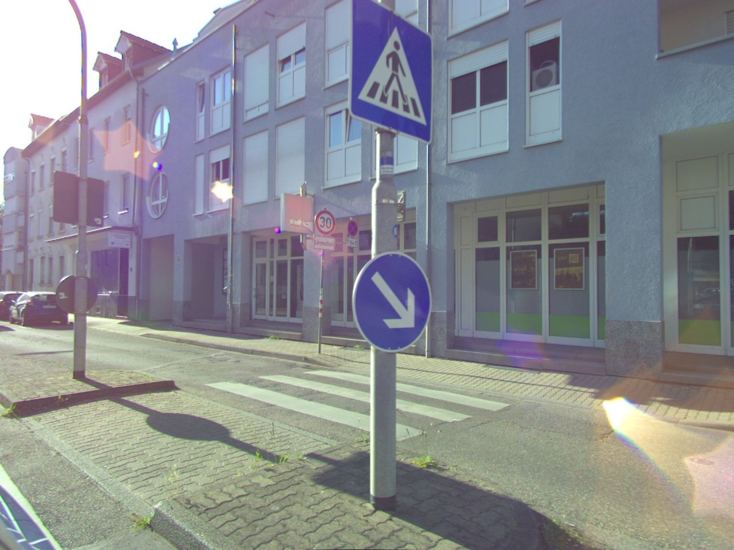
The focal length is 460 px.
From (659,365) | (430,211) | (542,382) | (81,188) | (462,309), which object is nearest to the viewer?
(659,365)

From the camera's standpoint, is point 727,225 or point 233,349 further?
point 233,349

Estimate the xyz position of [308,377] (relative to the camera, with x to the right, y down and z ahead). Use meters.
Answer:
(-1.51, 2.57, 11.81)

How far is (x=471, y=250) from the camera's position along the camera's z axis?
37.4ft

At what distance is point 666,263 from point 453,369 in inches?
177

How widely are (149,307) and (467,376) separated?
53.8 feet

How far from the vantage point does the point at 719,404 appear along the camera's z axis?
7.11m

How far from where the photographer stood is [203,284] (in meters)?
23.3

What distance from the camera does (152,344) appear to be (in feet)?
68.7

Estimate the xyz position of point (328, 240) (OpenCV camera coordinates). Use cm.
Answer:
(-93, -79, 1085)

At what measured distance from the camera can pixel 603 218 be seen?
9.45 metres

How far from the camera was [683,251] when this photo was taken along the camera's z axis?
8.79 m

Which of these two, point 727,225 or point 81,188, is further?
point 81,188

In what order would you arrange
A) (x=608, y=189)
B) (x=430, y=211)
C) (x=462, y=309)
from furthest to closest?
(x=462, y=309), (x=430, y=211), (x=608, y=189)

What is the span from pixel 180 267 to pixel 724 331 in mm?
17013

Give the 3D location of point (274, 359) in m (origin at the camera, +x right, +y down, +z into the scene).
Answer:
(-2.81, 2.49, 13.91)

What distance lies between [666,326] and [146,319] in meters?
19.8

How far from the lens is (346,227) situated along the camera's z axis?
1212 centimetres

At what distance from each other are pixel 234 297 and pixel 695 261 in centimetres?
1270

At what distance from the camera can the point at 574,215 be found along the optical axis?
8.31 meters

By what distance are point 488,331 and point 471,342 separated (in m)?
0.52

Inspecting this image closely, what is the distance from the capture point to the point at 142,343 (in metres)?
20.4

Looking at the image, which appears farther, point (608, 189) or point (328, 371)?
point (328, 371)
